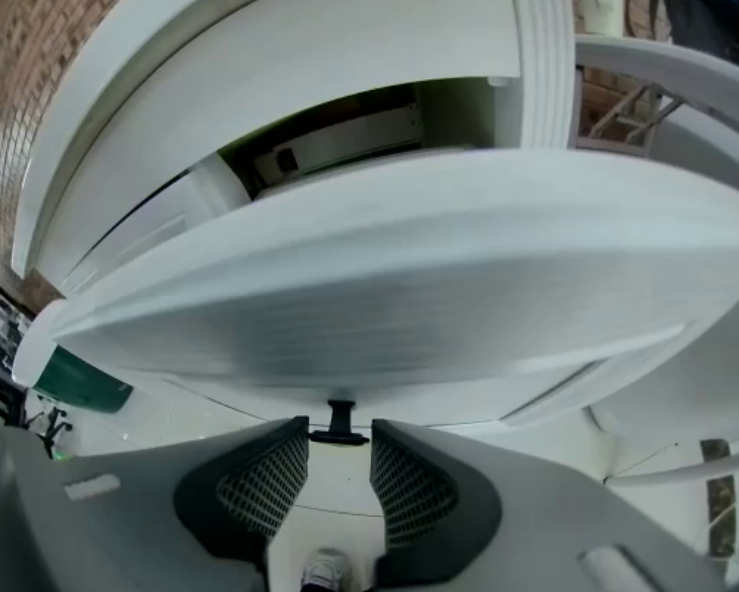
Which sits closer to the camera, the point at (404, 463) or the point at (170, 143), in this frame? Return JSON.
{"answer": "point at (404, 463)"}

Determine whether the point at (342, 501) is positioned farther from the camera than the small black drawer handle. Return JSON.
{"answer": true}

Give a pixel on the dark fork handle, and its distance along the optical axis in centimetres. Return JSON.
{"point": null, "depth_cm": null}

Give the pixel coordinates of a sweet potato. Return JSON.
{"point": null}

